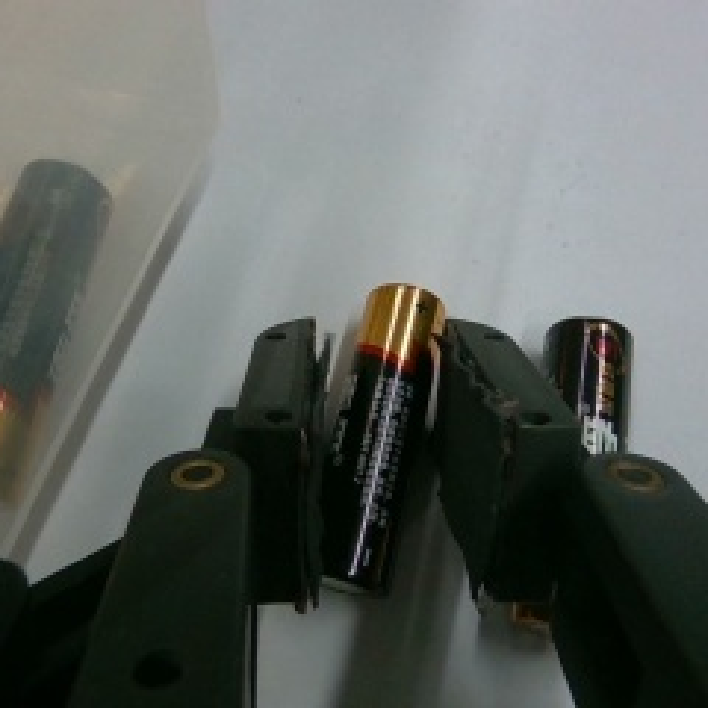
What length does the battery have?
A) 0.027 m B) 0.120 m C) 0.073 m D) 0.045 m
D) 0.045 m
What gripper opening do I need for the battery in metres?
0.012 m.
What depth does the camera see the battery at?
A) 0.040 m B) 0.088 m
B) 0.088 m
